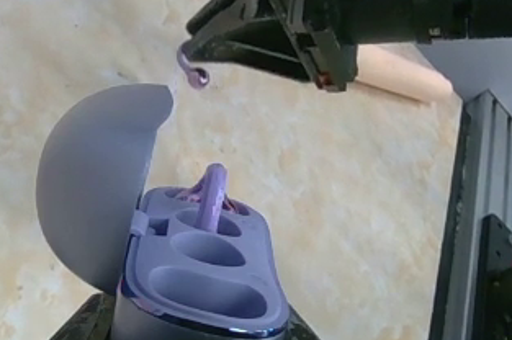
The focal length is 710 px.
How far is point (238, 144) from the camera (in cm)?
48.6
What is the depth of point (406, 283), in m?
0.549
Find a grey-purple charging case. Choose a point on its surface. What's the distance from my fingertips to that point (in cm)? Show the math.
Where the fingertips would meet: pixel (188, 319), depth ≈ 14.9 cm
Grey-purple charging case: pixel (188, 277), depth ≈ 11.4 cm
Ahead = object depth − fingertip depth = 11.4 − 14.9 = -3.5 cm
Right of the fingertips ≈ 0.0 cm
Down from the fingertips ≈ -1.1 cm
Distance = √(ahead² + right² + down²) = √((-3.5)² + 0.0² + (-1.1)²) = 3.7 cm
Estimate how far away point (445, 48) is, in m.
0.813
